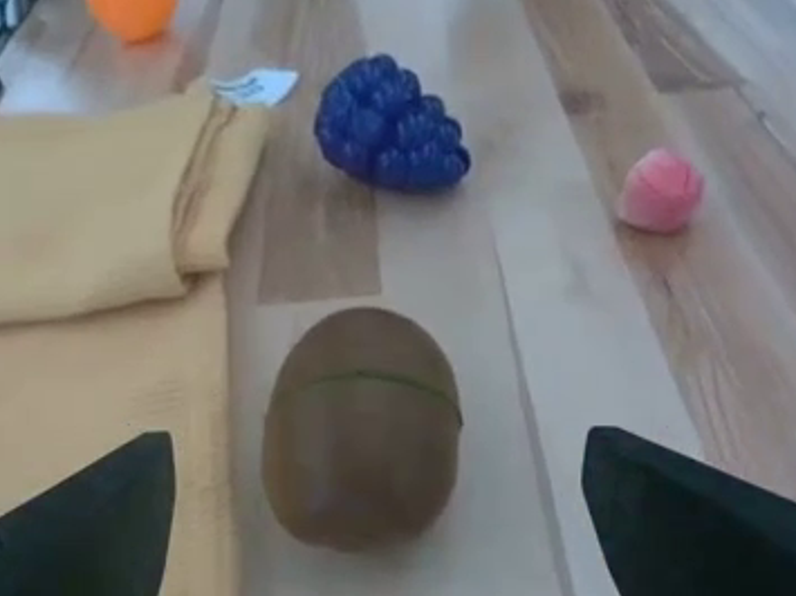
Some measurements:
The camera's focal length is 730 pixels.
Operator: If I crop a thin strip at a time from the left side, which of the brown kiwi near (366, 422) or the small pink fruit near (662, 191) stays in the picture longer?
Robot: the small pink fruit
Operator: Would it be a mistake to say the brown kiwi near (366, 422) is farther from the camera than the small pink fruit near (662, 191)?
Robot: yes
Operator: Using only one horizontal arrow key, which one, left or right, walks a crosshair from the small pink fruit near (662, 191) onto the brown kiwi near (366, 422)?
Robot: left
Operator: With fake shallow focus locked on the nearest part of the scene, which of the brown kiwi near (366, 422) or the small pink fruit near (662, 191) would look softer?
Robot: the small pink fruit
